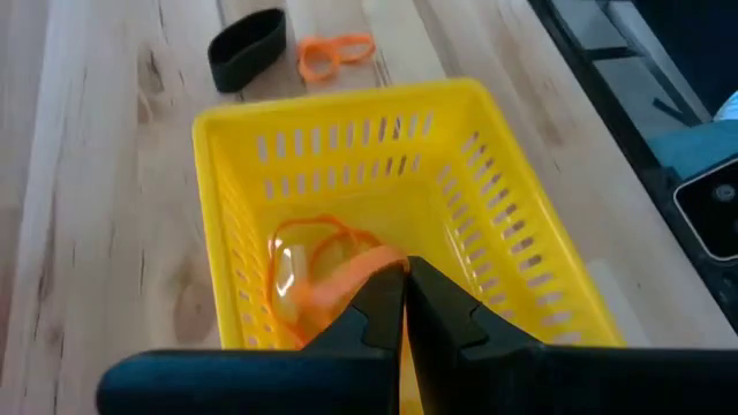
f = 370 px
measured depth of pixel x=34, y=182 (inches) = 6
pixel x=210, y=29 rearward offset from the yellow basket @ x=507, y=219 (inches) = 3
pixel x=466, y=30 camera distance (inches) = 10
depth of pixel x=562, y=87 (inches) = 10
